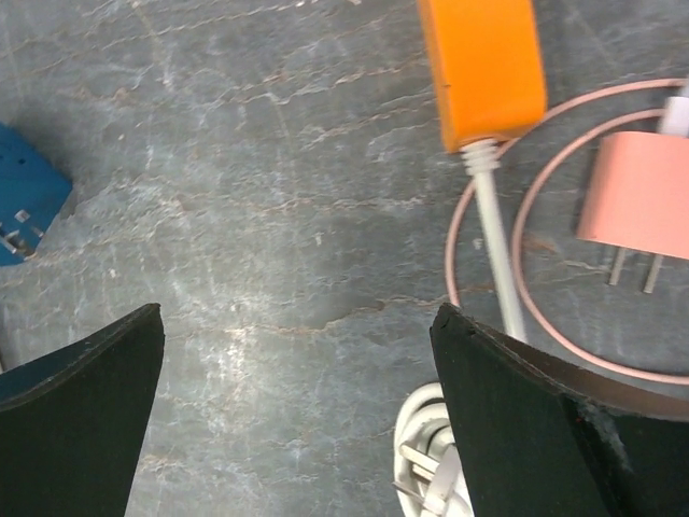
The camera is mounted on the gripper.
Give me the range from the camera to the spot at pixel x=280, y=421. Report lengths in inches. Just the number.
9.3
The spot at pixel x=94, y=390 to the spot at pixel x=76, y=141, how far in inches? Just the number.
7.9
I need to know which is nearer the camera, the spot at pixel x=445, y=117 or the spot at pixel x=61, y=51.
spot at pixel x=445, y=117
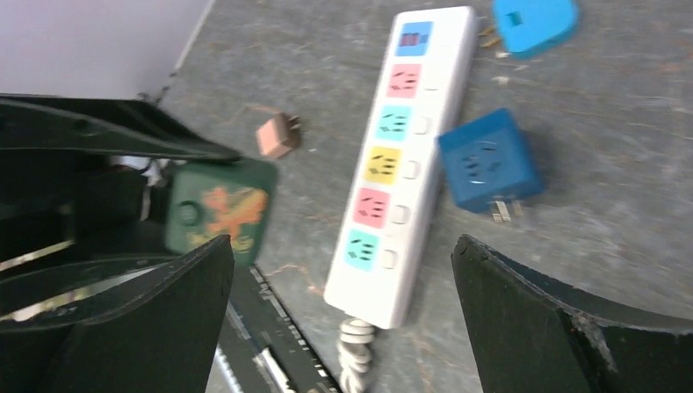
Give me the range from the camera to the spot at pixel x=140, y=381. Report lengths in inches. Just the number.
3.2
The spot at pixel x=487, y=75 to the spot at pixel x=285, y=331, how far in inches? Just the number.
13.7
I need to know which is nearer the camera, the spot at pixel x=32, y=149 or the spot at pixel x=617, y=83.
spot at pixel x=32, y=149
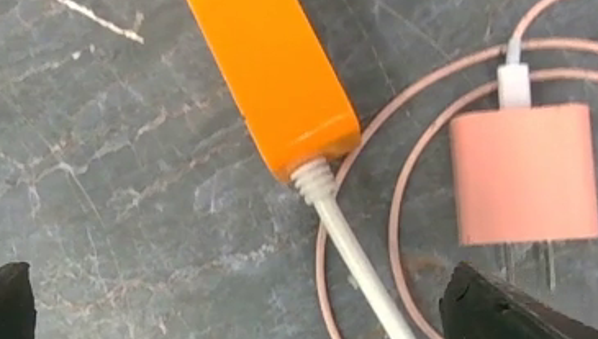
Give me the range from the camera to the spot at pixel x=536, y=59. Report lengths in inches. Just the number.
10.0
The spot at pixel x=17, y=295 to the spot at pixel x=502, y=36, how far in inches? Just the number.
7.6
